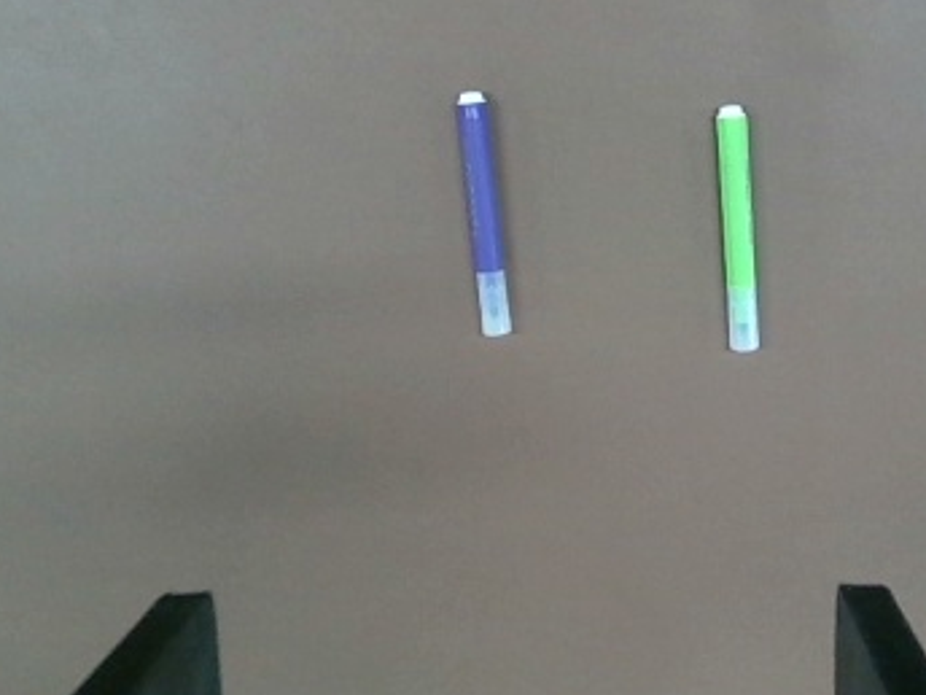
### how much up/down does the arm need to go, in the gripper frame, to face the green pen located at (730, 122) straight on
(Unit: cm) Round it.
up: 8 cm

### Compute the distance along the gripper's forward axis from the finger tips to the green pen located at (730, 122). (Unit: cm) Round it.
about 40 cm

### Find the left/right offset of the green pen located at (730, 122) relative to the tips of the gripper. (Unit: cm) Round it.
right: 8 cm

